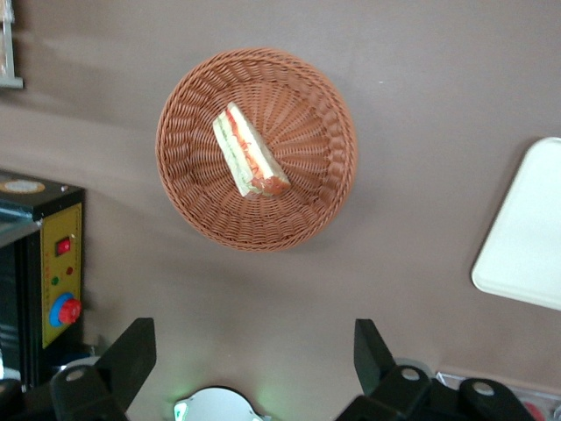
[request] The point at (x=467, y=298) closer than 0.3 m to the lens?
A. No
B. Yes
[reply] A.
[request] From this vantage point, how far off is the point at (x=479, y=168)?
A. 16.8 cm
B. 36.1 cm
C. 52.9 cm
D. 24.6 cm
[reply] C.
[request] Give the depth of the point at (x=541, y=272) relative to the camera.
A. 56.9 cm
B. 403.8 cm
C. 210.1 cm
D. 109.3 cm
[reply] A.
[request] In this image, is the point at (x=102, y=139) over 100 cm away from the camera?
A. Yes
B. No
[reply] B.
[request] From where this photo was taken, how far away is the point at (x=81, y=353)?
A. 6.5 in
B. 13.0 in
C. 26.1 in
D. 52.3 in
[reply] C.
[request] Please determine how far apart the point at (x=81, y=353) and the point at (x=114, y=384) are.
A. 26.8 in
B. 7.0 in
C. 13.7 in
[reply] A.
